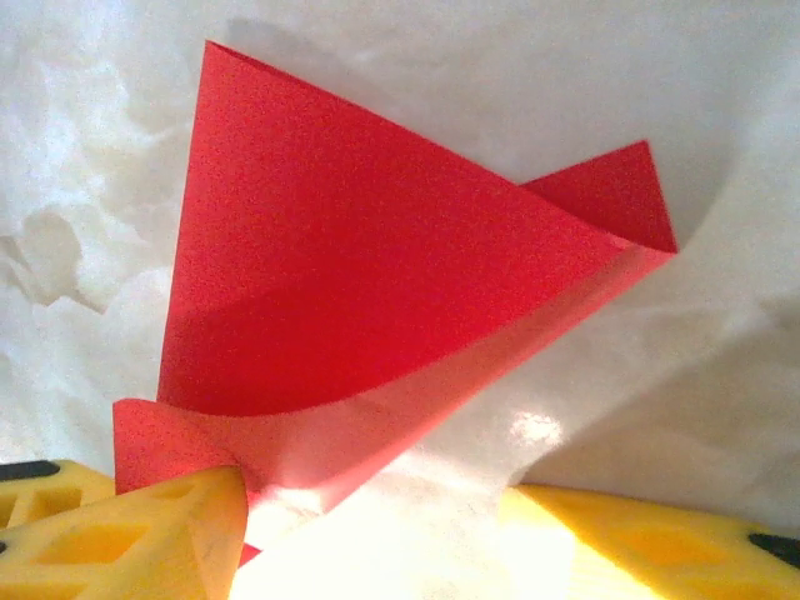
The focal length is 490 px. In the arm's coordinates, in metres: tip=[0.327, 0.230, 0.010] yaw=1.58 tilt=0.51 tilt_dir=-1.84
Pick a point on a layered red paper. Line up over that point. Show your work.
Layered red paper: at (365, 275)
Spot straight below the gripper: (413, 478)
Error right in the image ≈ -0.007 m
Error up in the image ≈ 0.042 m
Image right, in the arm's axes = (cos(yaw), sin(yaw)) = (cos(1.58), sin(1.58)) = (-0.009, 1.000)
Image up, in the arm's axes = (-sin(yaw), cos(yaw)) = (-1.000, -0.009)
Move = error right * image right + error up * image up = -0.007 * (-0.009, 1.000) + 0.042 * (-1.000, -0.009) = (-0.042, -0.007) m
New position = tip + move = (0.327, 0.230) + (-0.042, -0.007) = (0.285, 0.223) m
Length of the move = sqrt((-0.042)^2 + (-0.007)^2) = 0.043 m
Lined up before the move (within 0.02 m)? 0.043 >= 0.02, so no
